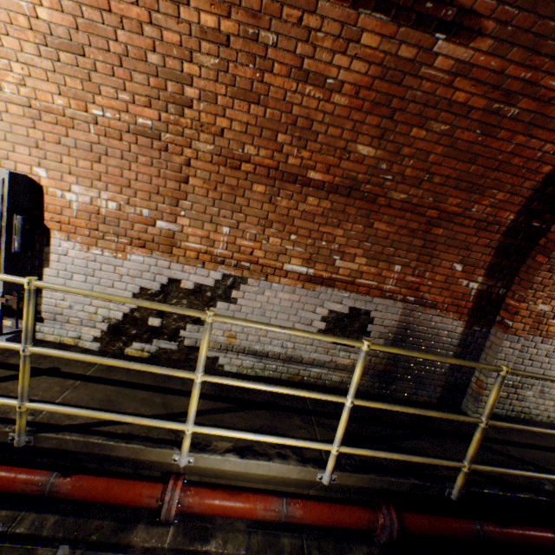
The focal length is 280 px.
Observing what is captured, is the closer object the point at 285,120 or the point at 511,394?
the point at 285,120

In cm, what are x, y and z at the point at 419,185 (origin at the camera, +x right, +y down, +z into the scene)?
(157, -102, 308)

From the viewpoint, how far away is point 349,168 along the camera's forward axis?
3.00 metres

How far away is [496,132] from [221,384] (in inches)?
153

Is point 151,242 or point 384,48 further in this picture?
point 151,242

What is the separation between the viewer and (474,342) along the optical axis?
387cm

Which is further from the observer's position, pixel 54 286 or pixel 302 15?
pixel 302 15

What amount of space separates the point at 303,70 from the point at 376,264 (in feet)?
7.26

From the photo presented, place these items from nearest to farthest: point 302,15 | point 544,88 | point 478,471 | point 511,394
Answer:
point 302,15 → point 544,88 → point 478,471 → point 511,394

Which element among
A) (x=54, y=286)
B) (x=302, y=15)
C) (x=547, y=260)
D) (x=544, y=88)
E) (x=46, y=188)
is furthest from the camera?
(x=547, y=260)

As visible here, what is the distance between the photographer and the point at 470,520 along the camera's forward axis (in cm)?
280

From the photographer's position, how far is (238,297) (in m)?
3.47

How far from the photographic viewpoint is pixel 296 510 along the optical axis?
2.54 metres

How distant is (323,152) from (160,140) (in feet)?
5.55

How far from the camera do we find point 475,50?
2113 mm

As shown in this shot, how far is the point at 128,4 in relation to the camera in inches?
84.6

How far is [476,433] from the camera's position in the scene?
8.09 feet

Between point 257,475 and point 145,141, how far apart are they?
3.43m

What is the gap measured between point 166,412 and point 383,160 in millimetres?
3369

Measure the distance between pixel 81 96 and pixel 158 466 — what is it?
3.51 m

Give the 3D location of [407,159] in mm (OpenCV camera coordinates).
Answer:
(1355, -1237, 2900)

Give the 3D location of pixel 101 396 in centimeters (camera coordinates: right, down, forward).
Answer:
(-173, 117, 271)

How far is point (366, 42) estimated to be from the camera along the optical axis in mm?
2168
